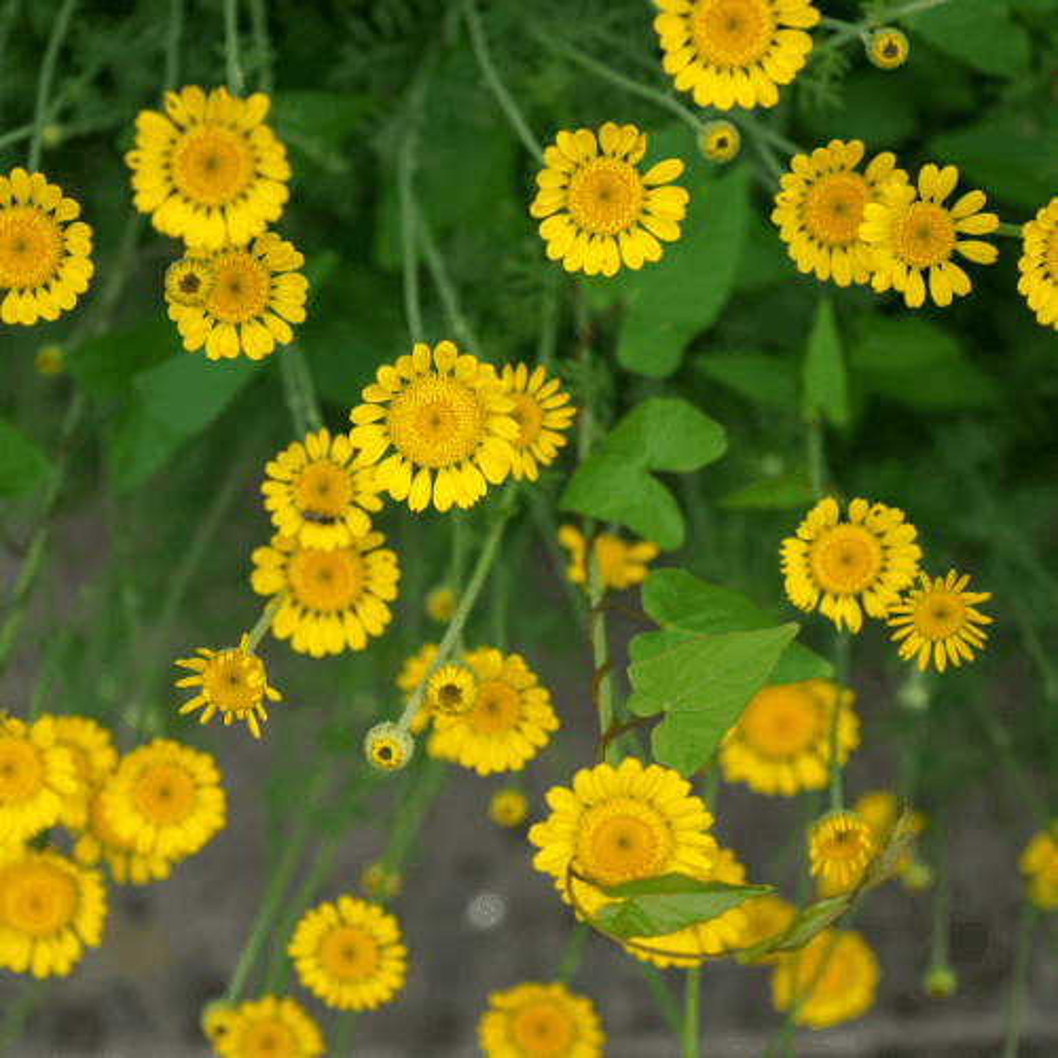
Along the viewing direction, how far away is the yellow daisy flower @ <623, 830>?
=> ~26.5 cm
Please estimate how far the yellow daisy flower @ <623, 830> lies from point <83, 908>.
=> ~13.3 cm
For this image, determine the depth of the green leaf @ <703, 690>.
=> ~26.0 cm
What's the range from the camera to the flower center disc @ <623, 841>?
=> ~26.5 cm
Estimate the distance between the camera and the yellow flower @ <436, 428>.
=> ~26.4 cm
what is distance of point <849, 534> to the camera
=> ~27.5 cm
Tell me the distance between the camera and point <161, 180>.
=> ~27.5 cm
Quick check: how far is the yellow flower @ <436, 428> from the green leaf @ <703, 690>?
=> ~6.6 cm
